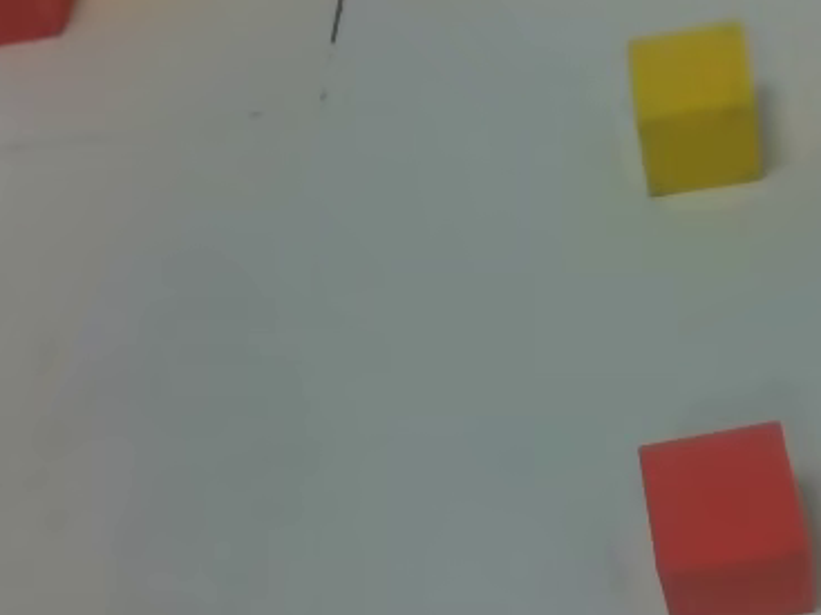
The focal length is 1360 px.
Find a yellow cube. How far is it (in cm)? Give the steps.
Position in the image: (694, 108)
Endpoints: (684, 32), (707, 189)
Span in pixels = √((707 − 684)² + (189 − 32)²) = 159 px
Actual span ≈ 5.5 cm
Depth = focal length × actual span ÷ span in pixels = 1360 × 5.5 ÷ 159 = 47.0 cm
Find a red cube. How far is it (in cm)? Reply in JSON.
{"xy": [723, 526], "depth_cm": 36.5}
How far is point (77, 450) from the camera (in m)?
0.457
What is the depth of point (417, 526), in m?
0.420
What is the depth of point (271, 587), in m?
0.414
